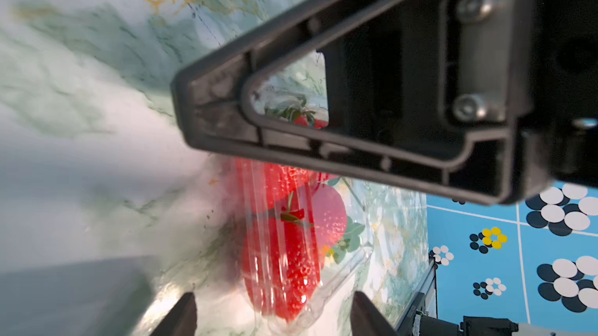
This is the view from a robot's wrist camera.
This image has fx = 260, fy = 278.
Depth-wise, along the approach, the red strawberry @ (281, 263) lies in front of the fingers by 2.5 cm.
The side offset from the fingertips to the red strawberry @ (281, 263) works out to 0.6 cm to the right.
